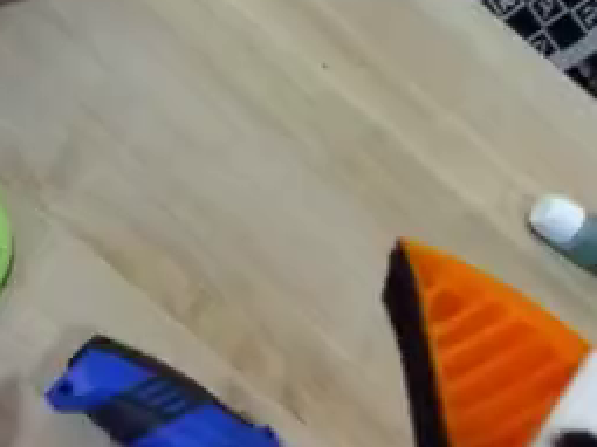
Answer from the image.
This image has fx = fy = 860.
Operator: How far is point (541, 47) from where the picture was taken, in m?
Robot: approx. 1.714m
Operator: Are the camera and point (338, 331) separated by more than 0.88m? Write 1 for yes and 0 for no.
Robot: 0
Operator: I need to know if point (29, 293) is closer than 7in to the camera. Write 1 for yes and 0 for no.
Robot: 0
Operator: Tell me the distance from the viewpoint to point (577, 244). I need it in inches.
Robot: approx. 22.8in
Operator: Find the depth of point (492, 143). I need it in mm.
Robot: approx. 599mm
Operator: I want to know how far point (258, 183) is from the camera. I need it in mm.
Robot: approx. 521mm
